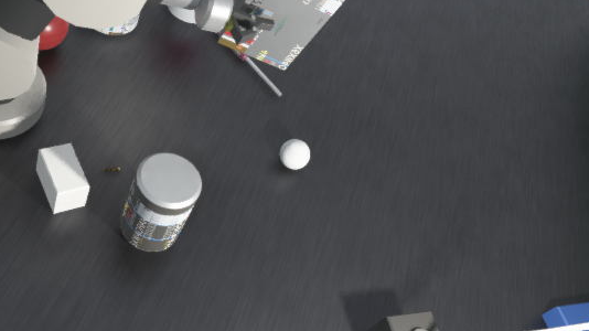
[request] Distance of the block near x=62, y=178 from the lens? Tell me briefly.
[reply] Depth: 0.728 m.
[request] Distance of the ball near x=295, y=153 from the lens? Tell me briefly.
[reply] Depth: 0.900 m.
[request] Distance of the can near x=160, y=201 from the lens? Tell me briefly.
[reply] Depth: 0.686 m.
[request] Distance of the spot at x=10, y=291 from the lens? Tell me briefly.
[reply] Depth: 0.677 m.
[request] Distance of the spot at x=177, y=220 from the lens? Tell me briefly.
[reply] Depth: 0.718 m.
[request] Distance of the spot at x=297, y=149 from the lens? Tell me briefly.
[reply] Depth: 0.901 m.
